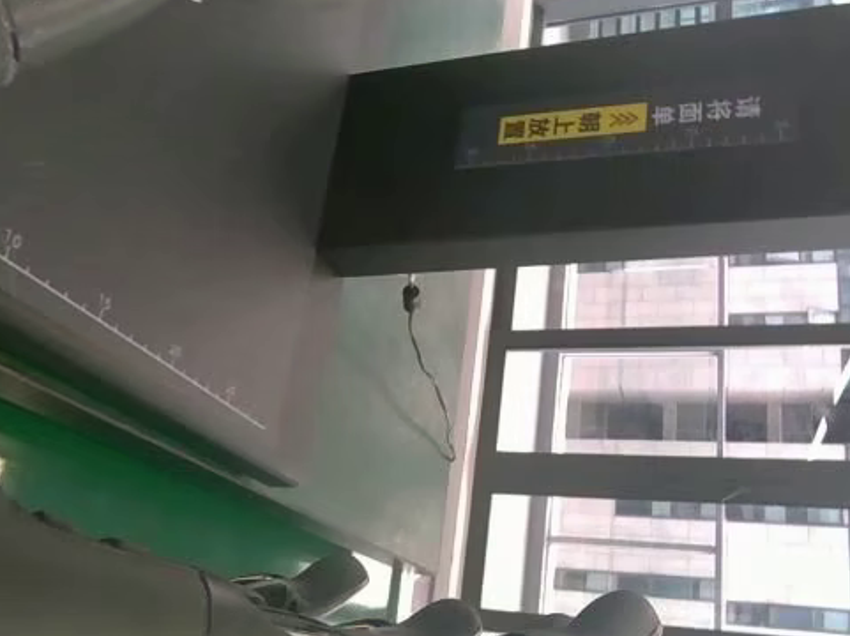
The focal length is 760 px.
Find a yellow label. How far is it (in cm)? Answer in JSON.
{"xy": [592, 122], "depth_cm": 46.1}
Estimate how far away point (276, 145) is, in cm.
44.9
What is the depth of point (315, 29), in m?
0.490
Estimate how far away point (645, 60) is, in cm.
46.3
